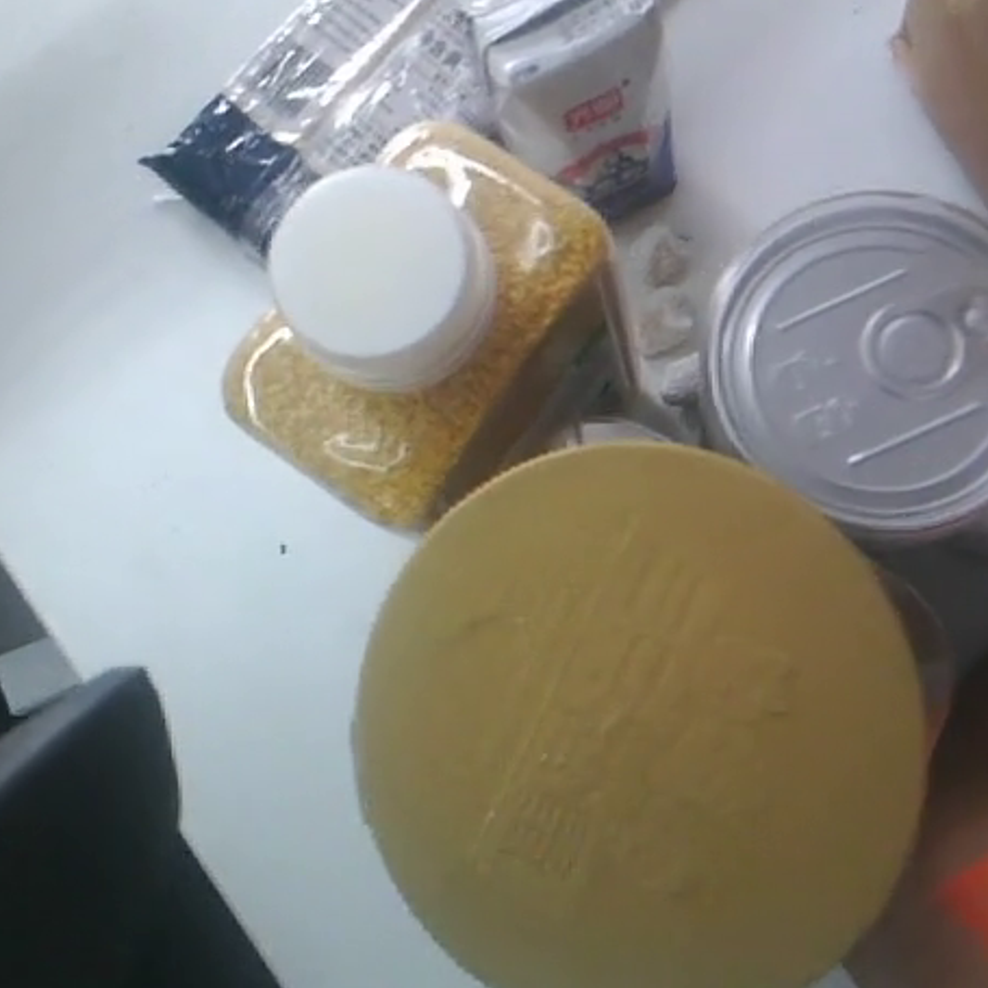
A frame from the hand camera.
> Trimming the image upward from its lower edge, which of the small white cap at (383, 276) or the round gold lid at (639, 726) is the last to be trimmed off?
the small white cap
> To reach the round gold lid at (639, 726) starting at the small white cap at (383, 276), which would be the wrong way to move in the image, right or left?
left
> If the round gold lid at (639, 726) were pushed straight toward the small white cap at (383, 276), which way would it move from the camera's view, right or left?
left
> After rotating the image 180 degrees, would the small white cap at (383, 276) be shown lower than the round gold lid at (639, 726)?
yes
